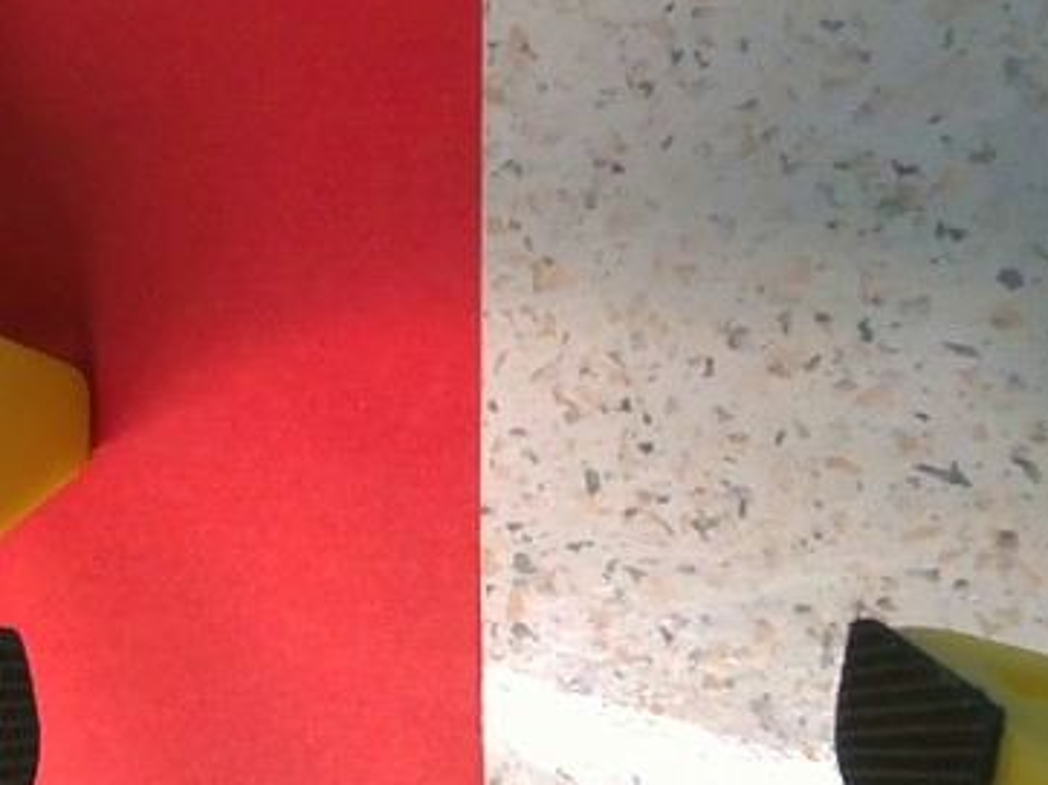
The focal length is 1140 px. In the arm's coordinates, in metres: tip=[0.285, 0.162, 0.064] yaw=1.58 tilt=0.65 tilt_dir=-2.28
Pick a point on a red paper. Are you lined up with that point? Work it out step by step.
Red paper: pixel (215, 18)
Spot straight below the gripper: (661, 517)
Offset right in the image ~ -0.065 m
Offset up in the image ~ 0.067 m
Image right, in the arm's axes = (cos(yaw), sin(yaw)) = (cos(1.58), sin(1.58)) = (-0.009, 1.000)
Image up, in the arm's axes = (-sin(yaw), cos(yaw)) = (-1.000, -0.009)
Move = offset right * image right + offset up * image up = -0.065 * (-0.009, 1.000) + 0.067 * (-1.000, -0.009) = (-0.066, -0.066) m
New position = tip + move = (0.285, 0.162) + (-0.066, -0.066) = (0.219, 0.096) m
Length of the move = sqrt((-0.066)**2 + (-0.066)**2) = 0.093 m
Lined up (within 0.02 m)? 0.093 >= 0.02, so no
